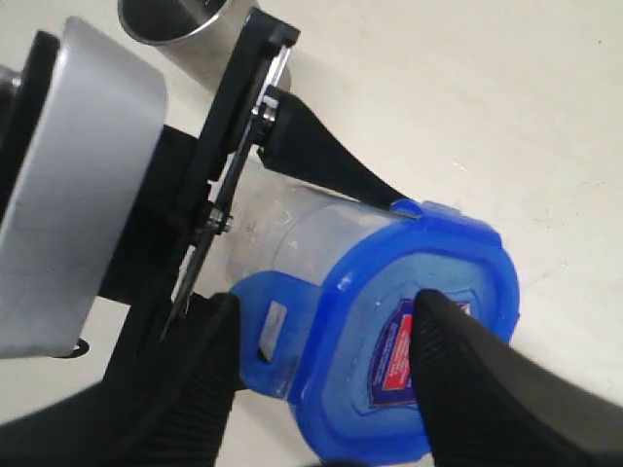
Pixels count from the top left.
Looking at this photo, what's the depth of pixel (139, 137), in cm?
It's 10.8 cm away.
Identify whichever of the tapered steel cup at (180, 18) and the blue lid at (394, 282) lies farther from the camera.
The tapered steel cup, I'd say.
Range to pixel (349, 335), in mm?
142 mm or so.
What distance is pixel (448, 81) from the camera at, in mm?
Approximately 374 mm.
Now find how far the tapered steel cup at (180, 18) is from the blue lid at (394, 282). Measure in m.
It comes to 0.301 m.
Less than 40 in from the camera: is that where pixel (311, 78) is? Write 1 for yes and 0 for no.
1
